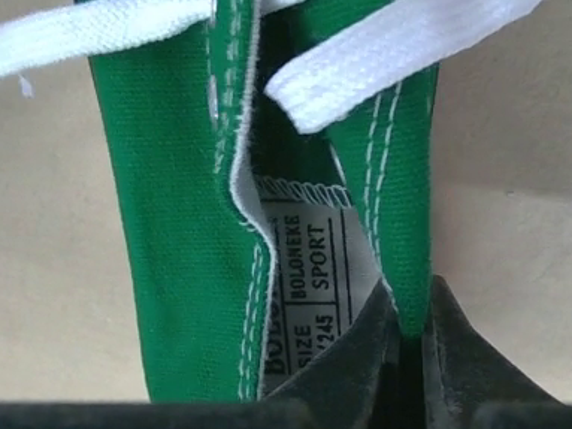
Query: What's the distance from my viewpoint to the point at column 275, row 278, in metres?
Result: 0.147
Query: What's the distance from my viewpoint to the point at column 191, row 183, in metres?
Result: 0.146
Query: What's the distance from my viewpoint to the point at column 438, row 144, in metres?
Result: 0.167
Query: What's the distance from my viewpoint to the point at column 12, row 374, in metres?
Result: 0.311
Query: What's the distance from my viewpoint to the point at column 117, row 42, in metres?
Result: 0.126
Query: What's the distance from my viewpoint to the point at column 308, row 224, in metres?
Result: 0.144
